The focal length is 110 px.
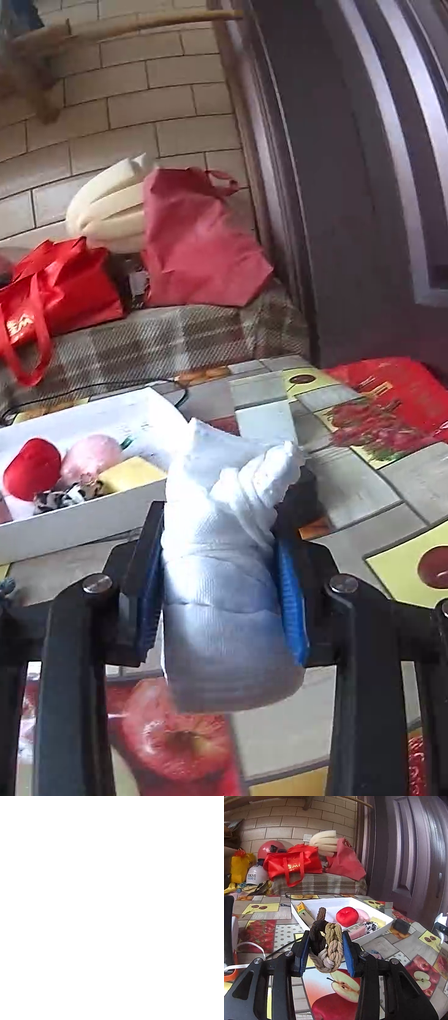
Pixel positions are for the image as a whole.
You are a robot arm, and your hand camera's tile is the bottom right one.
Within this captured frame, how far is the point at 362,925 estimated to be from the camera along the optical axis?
0.822ft

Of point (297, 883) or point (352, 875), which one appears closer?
point (297, 883)

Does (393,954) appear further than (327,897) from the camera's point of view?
No

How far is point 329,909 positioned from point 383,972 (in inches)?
15.04

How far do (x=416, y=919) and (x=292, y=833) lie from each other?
1.27 metres

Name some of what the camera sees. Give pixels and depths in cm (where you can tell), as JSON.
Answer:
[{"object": "white tray", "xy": [377, 932], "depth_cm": 27.9}, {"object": "pink packet", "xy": [357, 931], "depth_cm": 23.0}, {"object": "fruit-print tablecloth", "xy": [261, 930], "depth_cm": 23.6}, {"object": "black-and-white scrunchie", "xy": [370, 927], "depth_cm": 29.0}, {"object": "braided hair tie", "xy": [327, 942]}, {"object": "red cushion", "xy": [347, 916], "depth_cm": 30.5}]

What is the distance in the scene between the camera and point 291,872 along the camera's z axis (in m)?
0.60

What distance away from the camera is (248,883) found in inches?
22.59

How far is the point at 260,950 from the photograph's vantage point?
17.2cm

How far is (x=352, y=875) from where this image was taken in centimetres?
74.8

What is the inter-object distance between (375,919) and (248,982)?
1.199 feet

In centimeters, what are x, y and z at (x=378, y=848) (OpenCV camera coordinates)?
(38.3, -50.9, 77.1)

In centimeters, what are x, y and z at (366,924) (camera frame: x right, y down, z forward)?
(9.4, 4.9, 31.6)

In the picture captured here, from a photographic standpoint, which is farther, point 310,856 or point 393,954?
point 310,856

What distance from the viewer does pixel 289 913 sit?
367 mm

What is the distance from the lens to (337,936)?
10.7 centimetres

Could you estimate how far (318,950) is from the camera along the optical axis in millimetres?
100

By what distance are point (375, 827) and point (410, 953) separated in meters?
0.96
